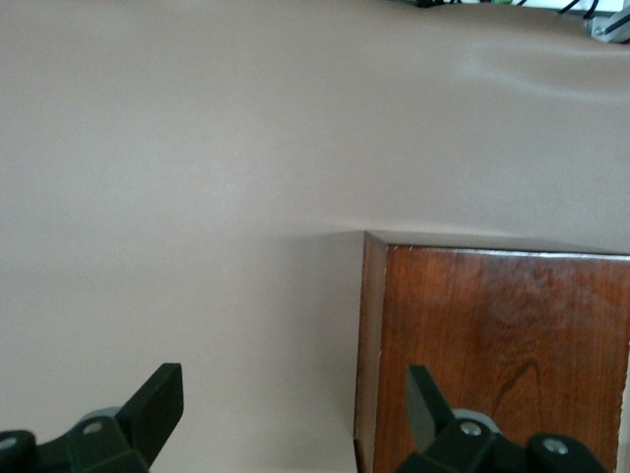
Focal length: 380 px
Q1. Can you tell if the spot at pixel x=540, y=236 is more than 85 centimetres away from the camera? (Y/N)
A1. N

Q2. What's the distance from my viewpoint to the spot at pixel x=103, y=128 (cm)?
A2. 59 centimetres

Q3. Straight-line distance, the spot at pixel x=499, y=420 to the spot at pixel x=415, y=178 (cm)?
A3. 34 centimetres

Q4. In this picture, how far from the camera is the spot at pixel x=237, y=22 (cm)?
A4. 57 centimetres

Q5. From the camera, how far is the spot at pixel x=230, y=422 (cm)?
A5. 63 centimetres

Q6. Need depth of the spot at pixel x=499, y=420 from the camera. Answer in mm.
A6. 398 millimetres

